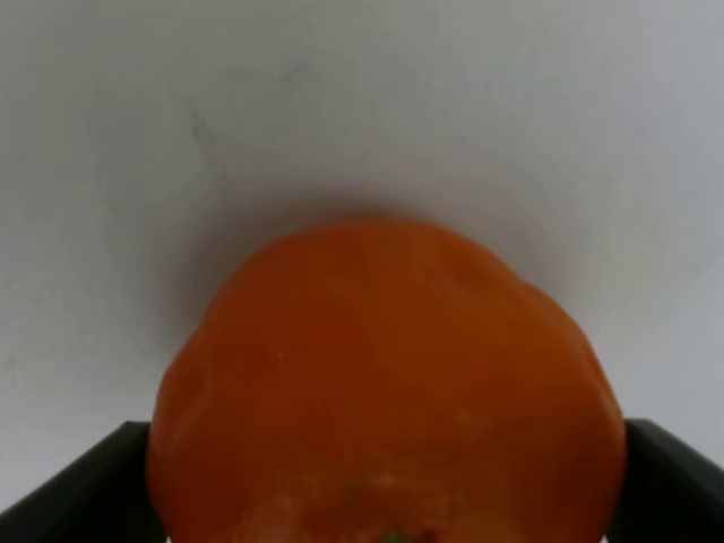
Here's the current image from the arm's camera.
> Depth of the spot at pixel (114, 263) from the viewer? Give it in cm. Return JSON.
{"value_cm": 11.6}
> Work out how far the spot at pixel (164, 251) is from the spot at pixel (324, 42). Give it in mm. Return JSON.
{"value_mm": 43}
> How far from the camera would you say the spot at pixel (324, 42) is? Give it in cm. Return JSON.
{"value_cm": 10.3}
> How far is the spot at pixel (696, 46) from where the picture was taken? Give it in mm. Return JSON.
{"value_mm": 111}
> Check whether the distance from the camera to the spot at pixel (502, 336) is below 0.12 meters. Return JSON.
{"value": true}
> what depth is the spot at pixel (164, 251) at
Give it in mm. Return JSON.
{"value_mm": 116}
